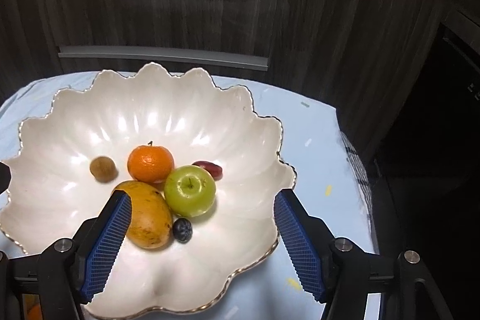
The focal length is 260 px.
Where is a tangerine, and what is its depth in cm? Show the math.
Pixel: (151, 162)
Edges: (143, 181), (157, 145)
Apparent size = √((157 − 143)² + (181 − 145)²) = 39 px
Actual size ≈ 3.8 cm
Distance = focal length × actual size / apparent size = 260 × 3.8 / 39 = 25.3 cm
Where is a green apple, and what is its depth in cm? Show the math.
Pixel: (190, 188)
Edges: (189, 165), (189, 217)
Apparent size = 217 − 165 = 52 px
Actual size ≈ 4.7 cm
Distance = focal length × actual size / apparent size = 260 × 4.7 / 52 = 23.5 cm
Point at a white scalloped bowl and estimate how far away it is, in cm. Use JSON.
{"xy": [199, 121], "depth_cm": 31.1}
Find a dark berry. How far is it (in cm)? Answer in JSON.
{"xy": [181, 226], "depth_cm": 21.6}
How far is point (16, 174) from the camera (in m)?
0.21
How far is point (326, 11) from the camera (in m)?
0.47
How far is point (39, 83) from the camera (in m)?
0.41
